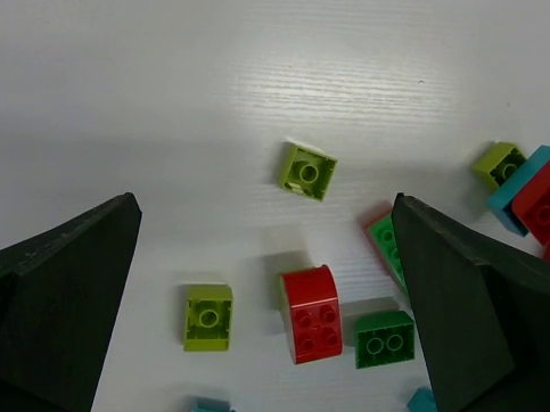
To line the green brick at pixel (385, 335) up vertically with the cyan brick at pixel (501, 199) in the picture, must the green brick at pixel (385, 335) slide to the right?
yes
If I pad the canvas so the green brick at pixel (385, 335) ends up centred, which side needs the extra padding, right or left?
right
If the red lego at pixel (309, 289) were slid straight toward the cyan brick at pixel (501, 199), would it move left or right across the image?
right
